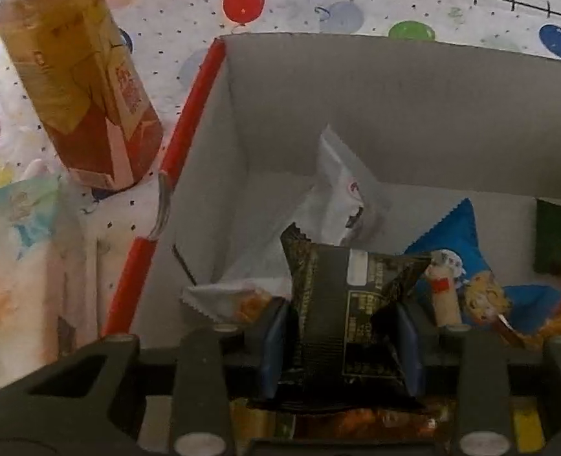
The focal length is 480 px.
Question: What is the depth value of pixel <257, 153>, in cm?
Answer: I'd estimate 28.8 centimeters.

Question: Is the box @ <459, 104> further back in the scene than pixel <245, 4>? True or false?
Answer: false

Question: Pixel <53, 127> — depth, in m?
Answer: 0.258 meters or so.

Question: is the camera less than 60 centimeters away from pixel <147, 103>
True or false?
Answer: true

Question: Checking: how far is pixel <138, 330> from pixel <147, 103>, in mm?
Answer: Just about 182 millimeters.

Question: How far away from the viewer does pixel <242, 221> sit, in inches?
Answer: The depth is 11.3 inches.

